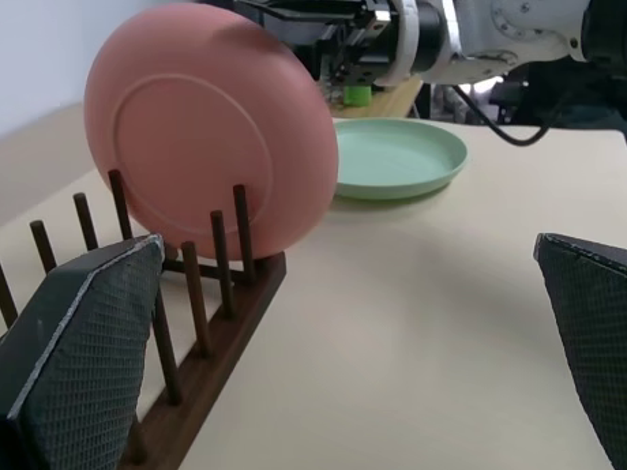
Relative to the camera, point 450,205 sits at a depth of 19.9 inches.
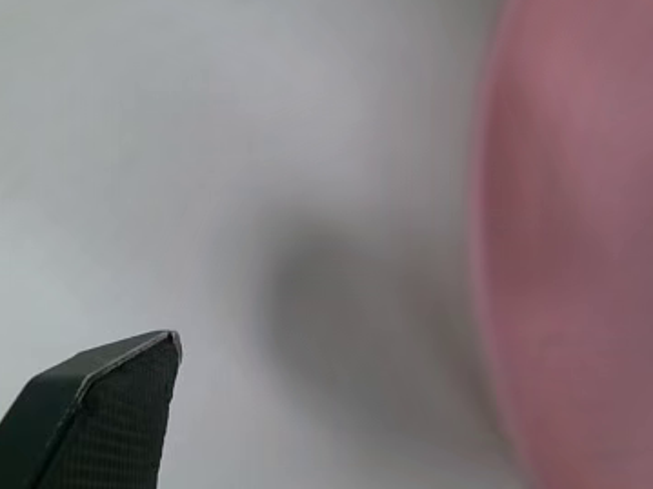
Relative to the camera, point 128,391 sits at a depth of 3.3 inches.
